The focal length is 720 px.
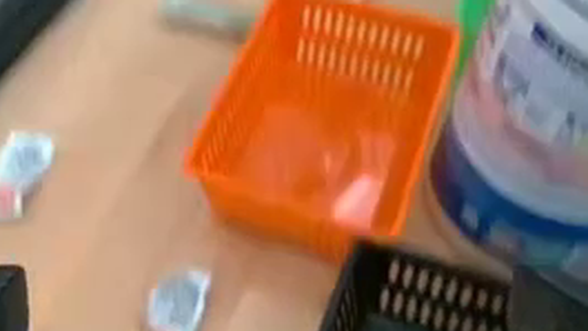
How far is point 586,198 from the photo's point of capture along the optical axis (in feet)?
1.065

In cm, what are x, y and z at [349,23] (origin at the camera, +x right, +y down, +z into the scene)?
(3.2, -8.5, 43.8)

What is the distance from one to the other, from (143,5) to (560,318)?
17.08 inches

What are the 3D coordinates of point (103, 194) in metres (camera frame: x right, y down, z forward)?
(-0.110, 0.017, 0.403)

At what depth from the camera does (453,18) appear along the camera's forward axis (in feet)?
1.663

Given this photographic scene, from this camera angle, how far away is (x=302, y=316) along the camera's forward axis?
374 mm

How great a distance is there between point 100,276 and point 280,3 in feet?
0.631

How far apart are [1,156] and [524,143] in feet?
0.938

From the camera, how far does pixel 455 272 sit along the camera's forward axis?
342 millimetres

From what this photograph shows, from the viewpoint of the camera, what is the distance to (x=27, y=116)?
0.428 m

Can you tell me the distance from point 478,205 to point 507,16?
0.104 metres

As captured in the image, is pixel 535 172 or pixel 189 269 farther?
pixel 189 269

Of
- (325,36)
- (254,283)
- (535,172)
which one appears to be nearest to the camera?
(535,172)

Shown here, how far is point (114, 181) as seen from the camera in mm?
408

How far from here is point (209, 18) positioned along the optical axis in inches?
18.80

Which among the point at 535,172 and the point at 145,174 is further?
the point at 145,174

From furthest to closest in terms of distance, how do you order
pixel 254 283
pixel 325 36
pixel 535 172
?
pixel 325 36 → pixel 254 283 → pixel 535 172

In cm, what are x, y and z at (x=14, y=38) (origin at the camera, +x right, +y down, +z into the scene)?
(-18.2, -8.2, 44.8)

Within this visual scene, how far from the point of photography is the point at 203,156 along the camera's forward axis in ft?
1.211

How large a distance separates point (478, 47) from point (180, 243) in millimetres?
181

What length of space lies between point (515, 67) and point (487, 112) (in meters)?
0.034

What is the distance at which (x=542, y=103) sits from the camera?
29.8 cm

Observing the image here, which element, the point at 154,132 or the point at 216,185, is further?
the point at 154,132
